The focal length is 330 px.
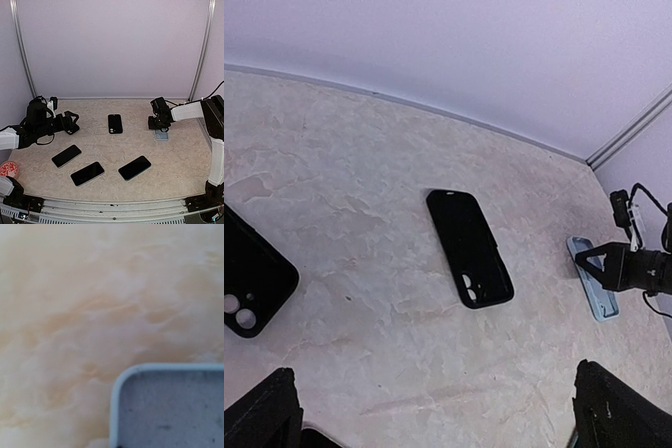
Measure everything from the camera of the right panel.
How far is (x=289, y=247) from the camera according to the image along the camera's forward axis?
270 mm

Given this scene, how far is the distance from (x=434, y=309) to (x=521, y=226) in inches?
8.53

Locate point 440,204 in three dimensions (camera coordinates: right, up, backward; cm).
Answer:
(-0.8, 2.4, -40.0)

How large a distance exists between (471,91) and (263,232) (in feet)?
1.426

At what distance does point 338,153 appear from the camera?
361 millimetres

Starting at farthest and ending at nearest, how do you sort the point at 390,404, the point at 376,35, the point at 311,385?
the point at 376,35 > the point at 390,404 > the point at 311,385

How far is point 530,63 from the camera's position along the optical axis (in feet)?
1.737

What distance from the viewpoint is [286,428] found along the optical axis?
0.080m

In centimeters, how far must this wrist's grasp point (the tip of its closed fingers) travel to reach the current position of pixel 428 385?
20.1

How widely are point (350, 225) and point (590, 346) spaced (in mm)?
366

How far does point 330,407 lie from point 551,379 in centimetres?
25.8

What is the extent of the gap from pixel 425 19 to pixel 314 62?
173 millimetres

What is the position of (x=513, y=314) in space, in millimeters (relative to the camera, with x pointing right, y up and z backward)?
(77, -107, -375)

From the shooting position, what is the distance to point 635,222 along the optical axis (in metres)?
0.418

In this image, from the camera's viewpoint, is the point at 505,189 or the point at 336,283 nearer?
the point at 336,283

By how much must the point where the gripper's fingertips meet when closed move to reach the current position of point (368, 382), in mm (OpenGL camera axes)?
(-61, -80, -150)

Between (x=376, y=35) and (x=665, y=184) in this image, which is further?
(x=665, y=184)

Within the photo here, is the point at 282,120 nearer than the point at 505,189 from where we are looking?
Yes

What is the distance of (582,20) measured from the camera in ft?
1.515

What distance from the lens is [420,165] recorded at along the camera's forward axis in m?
0.429

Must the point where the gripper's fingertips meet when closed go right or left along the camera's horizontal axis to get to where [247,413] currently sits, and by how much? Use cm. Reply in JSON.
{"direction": "left", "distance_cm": 4.6}

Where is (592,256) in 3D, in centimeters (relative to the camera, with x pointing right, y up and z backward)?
(22.6, -5.1, -48.1)

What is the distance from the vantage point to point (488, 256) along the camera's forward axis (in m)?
0.399

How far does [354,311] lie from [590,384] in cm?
22.7

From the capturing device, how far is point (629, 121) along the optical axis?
0.759 meters

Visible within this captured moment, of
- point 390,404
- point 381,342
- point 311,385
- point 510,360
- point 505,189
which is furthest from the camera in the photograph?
point 505,189

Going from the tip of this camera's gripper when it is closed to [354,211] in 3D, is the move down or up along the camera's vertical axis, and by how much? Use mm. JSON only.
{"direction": "up", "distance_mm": 64}
